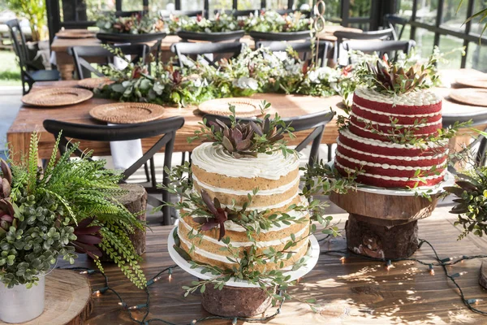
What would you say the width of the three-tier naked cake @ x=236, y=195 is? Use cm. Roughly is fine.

25 cm

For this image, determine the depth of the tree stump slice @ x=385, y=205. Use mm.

1940 mm

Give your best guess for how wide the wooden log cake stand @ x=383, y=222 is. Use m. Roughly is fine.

0.19 m

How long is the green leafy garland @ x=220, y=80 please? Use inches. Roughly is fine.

41 in

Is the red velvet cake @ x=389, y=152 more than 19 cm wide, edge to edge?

yes

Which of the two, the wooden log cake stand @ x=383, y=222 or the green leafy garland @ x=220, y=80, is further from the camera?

the green leafy garland

